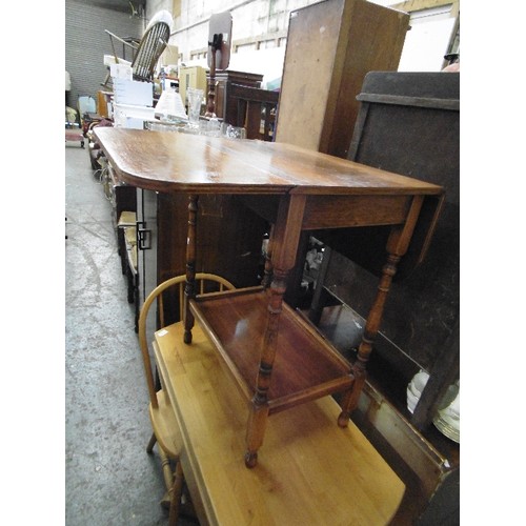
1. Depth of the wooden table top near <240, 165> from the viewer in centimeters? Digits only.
81.4
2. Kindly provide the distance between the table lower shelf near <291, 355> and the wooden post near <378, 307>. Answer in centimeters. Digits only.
30.1
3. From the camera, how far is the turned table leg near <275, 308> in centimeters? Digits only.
83.5
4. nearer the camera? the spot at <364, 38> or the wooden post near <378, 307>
wooden post near <378, 307>
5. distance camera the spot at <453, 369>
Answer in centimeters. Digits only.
100.4
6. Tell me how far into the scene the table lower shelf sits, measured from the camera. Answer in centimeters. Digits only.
114.7
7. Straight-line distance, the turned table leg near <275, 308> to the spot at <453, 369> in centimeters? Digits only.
54.3
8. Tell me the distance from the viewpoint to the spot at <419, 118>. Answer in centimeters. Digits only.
106.4
